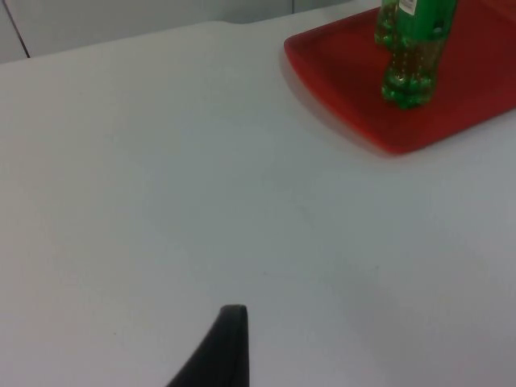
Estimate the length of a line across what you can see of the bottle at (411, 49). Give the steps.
True span ≈ 5.3 cm
Edges: (393, 46), (440, 56)
Span in the image = √((440 − 393)² + (56 − 46)²) = 48 px
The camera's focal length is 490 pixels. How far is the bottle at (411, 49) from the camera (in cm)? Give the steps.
Depth = focal length × true span ÷ span in the image = 490 × 5.3 ÷ 48 = 54.1 cm
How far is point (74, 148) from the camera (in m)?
0.573
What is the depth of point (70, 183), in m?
0.538
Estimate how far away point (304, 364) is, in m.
0.402
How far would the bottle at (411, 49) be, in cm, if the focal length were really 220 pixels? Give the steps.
Depth = focal length × true span ÷ span in the image = 220 × 5.3 ÷ 48 = 24.3 cm
